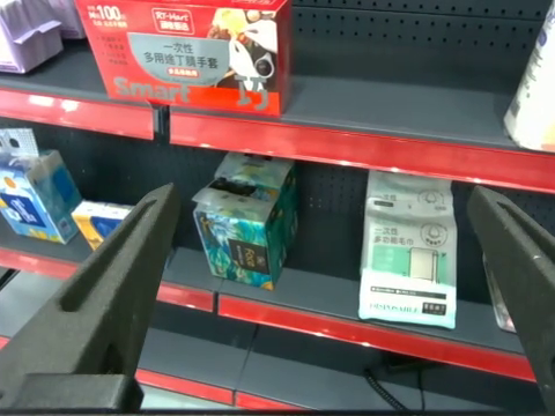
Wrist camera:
Input: Ignore everything else; how wide is the teal box near (27, 183), in centimetres? Answer in JSON.
Output: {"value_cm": 15.3}
Input: the red box near (197, 52) vs the white-green pouch near (409, 244), which is further away
Answer in JSON.
Output: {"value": "white-green pouch"}
